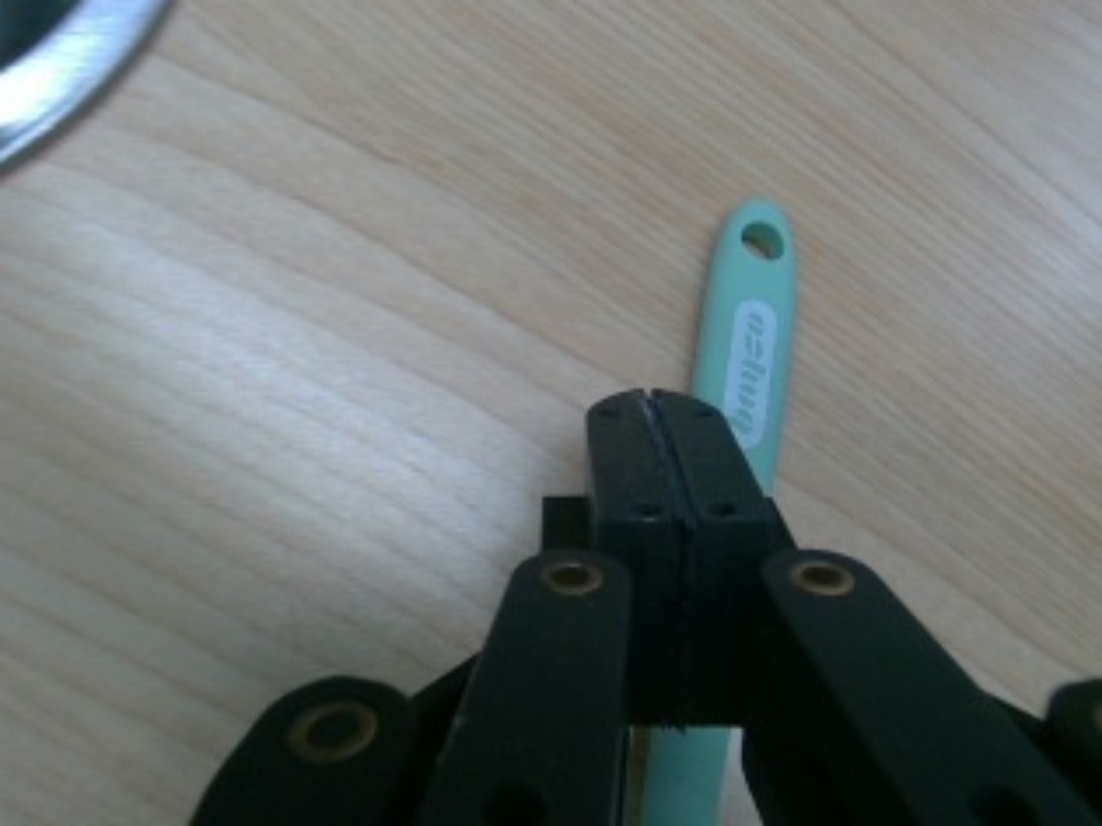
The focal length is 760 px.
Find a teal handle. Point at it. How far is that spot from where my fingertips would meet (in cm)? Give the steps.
Where the fingertips would meet: pixel (642, 449), depth ≈ 11.2 cm
Teal handle: pixel (739, 369), depth ≈ 12.4 cm
Forward = object depth - fingertip depth = 12.4 - 11.2 = 1.2 cm
Right of the fingertips ≈ 1.7 cm
Down from the fingertips ≈ -1.2 cm
Distance = sqrt(forward^2 + right^2 + down^2) = sqrt(1.2^2 + 1.7^2 + (-1.2)^2) = 2.4 cm
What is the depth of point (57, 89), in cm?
11.3
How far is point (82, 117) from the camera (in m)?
0.115
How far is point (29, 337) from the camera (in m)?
0.105
